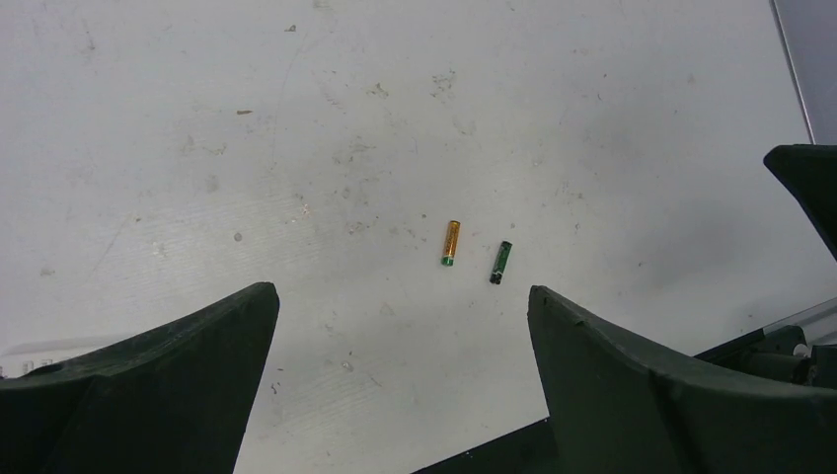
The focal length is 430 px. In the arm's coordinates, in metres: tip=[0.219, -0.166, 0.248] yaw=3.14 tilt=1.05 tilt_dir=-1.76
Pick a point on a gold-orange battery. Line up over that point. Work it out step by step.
Gold-orange battery: pixel (451, 237)
Where the gripper would land: (328, 296)
Gap right in the image ~ 0.112 m
Gap up in the image ~ 0.056 m
Image right, in the arm's axes = (cos(yaw), sin(yaw)) = (cos(3.14), sin(3.14)) = (-1.000, 0.002)
Image up, in the arm's axes = (-sin(yaw), cos(yaw)) = (-0.002, -1.000)
Move = gap right * image right + gap up * image up = 0.112 * (-1.000, 0.002) + 0.056 * (-0.002, -1.000) = (-0.112, -0.056) m
Goal = tip + move = (0.219, -0.166) + (-0.112, -0.056) = (0.107, -0.222) m
Distance to move = sqrt((-0.112)**2 + (-0.056)**2) = 0.125 m
Lined up to begin with (within 0.02 m)? 0.125 >= 0.02, so no
